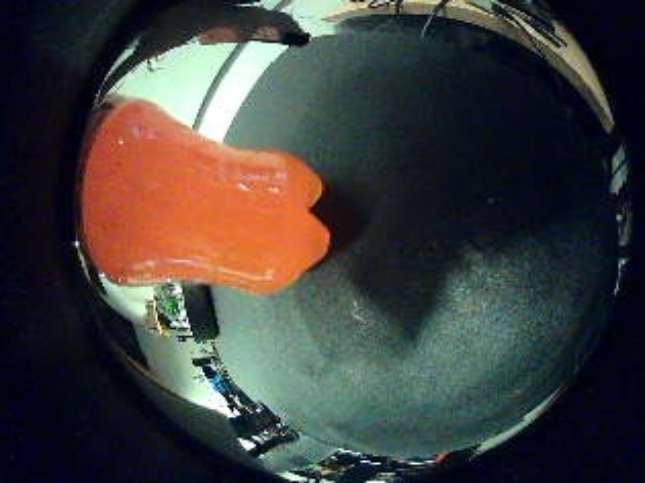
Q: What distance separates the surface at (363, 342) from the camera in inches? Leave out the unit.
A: 2.9
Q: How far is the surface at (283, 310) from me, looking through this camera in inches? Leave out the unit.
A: 4.8
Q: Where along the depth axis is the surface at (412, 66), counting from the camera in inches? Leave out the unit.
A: 1.7
